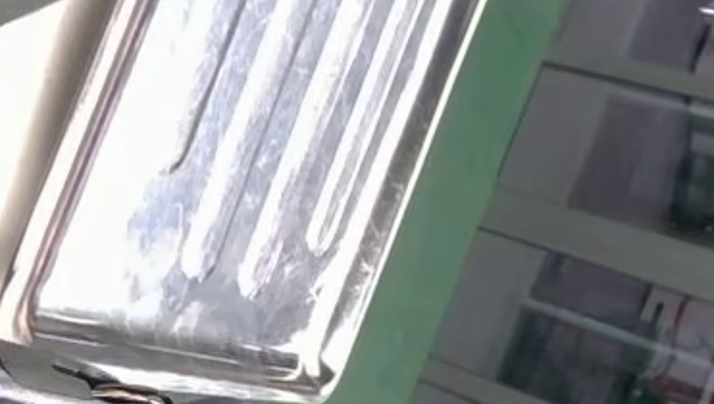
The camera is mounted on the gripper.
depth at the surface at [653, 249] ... 289 cm
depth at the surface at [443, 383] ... 283 cm
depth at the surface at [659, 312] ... 284 cm
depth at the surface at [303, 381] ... 40 cm
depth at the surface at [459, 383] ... 283 cm
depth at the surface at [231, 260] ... 33 cm
